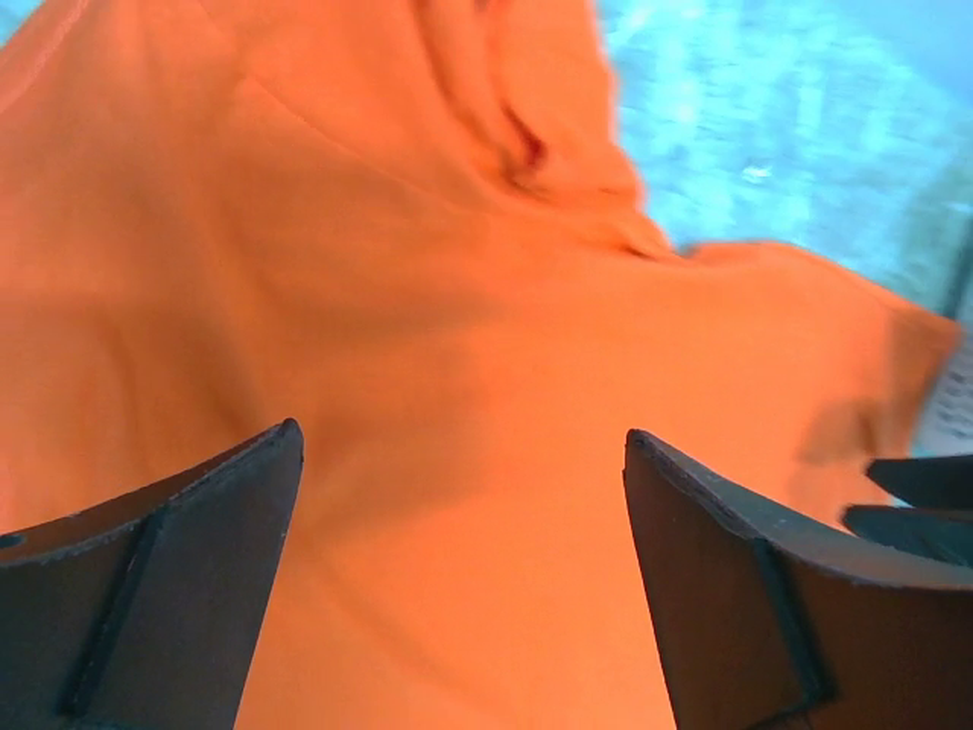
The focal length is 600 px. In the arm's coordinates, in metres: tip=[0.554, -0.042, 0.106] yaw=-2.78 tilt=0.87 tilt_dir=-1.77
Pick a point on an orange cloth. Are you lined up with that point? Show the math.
Orange cloth: pixel (353, 216)
Going straight down, the gripper lands at: (350, 382)
Gap right in the picture ≈ 0.001 m
Gap up in the picture ≈ 0.059 m
Picture right, in the arm's axes = (cos(yaw), sin(yaw)) = (cos(-2.78), sin(-2.78)) = (-0.935, -0.354)
Picture up, in the arm's axes = (-sin(yaw), cos(yaw)) = (0.354, -0.935)
Move = gap right × picture right + gap up × picture up = 0.001 × (-0.935, -0.354) + 0.059 × (0.354, -0.935) = (0.020, -0.056) m
Goal = tip + move = (0.554, -0.042) + (0.020, -0.056) = (0.574, -0.098) m
Length of the move = √(0.020² + (-0.056)²) = 0.059 m
Lined up (within 0.02 m)? 0.059 ≥ 0.02, so no
